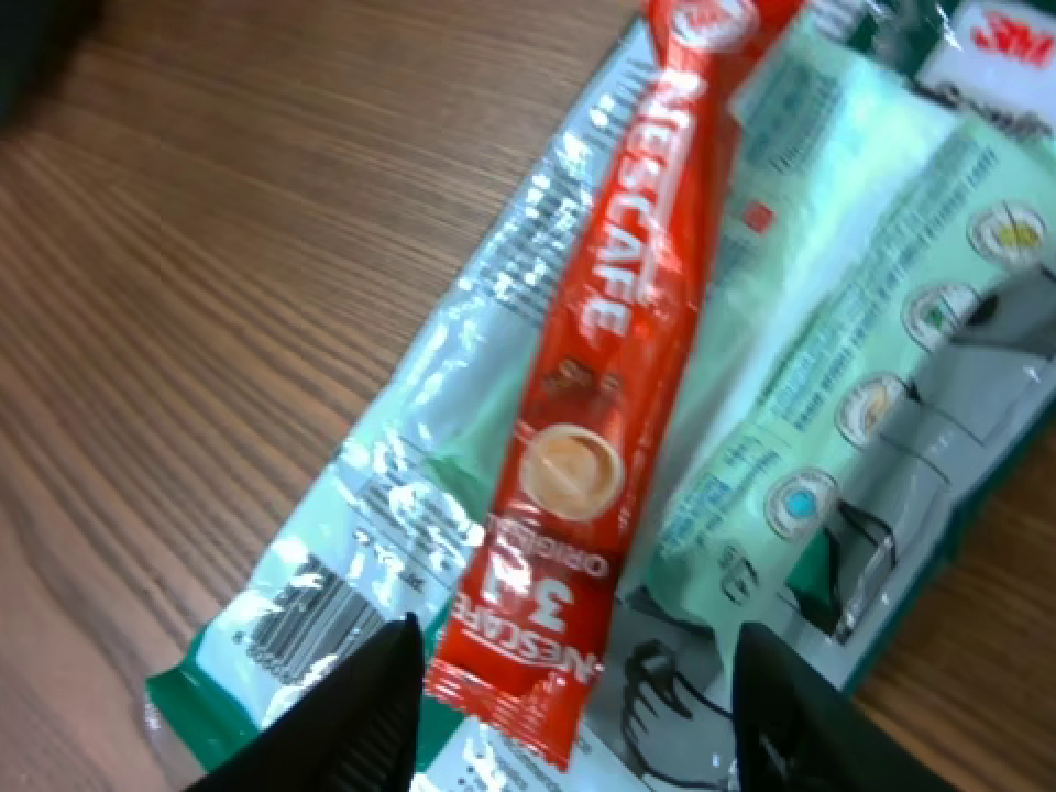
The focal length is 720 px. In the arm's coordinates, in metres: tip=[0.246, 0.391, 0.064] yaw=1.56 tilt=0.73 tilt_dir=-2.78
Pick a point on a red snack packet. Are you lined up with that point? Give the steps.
Red snack packet: at (518, 667)
Where the gripper would land, going straight down: (666, 626)
Offset right in the image ~ -0.020 m
Offset up in the image ~ -0.006 m
Image right, in the arm's axes = (cos(yaw), sin(yaw)) = (cos(1.56), sin(1.56)) = (0.011, 1.000)
Image up, in the arm's axes = (-sin(yaw), cos(yaw)) = (-1.000, 0.011)
Move = offset right * image right + offset up * image up = -0.020 * (0.011, 1.000) + (-0.006) * (-1.000, 0.011) = (0.006, -0.020) m
Target = tip + move = (0.246, 0.391) + (0.006, -0.020) = (0.252, 0.371) m
Length of the move = sqrt(0.006**2 + (-0.020)**2) = 0.021 m
Lined up (within 0.02 m)? 0.021 >= 0.02, so no
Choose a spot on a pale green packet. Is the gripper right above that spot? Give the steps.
Pale green packet: at (995, 207)
Where the gripper would land, going straight down: (666, 626)
Offset right in the image ~ 0.064 m
Offset up in the image ~ 0.070 m
Image right, in the arm's axes = (cos(yaw), sin(yaw)) = (cos(1.56), sin(1.56)) = (0.011, 1.000)
Image up, in the arm's axes = (-sin(yaw), cos(yaw)) = (-1.000, 0.011)
Move = offset right * image right + offset up * image up = 0.064 * (0.011, 1.000) + 0.070 * (-1.000, 0.011) = (-0.069, 0.065) m
Target = tip + move = (0.246, 0.391) + (-0.069, 0.065) = (0.177, 0.456) m
Length of the move = sqrt((-0.069)**2 + 0.065**2) = 0.095 m
Lined up (within 0.02 m)? 0.095 >= 0.02, so no
